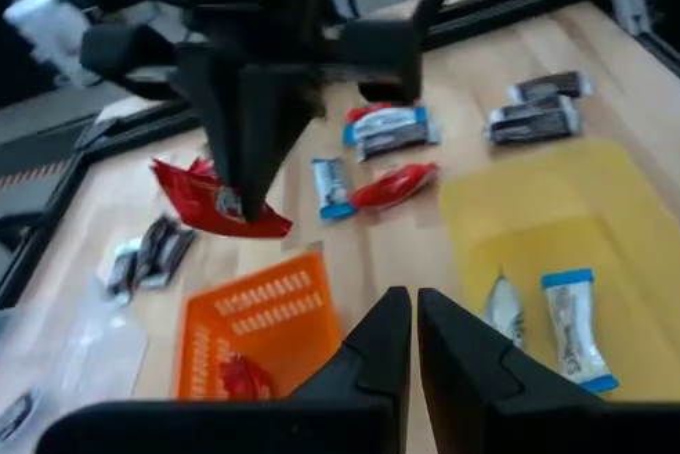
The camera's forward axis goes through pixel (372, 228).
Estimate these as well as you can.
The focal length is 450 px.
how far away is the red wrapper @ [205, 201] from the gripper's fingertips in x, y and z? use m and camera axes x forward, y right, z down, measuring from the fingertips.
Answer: (0.112, -0.093, -0.033)
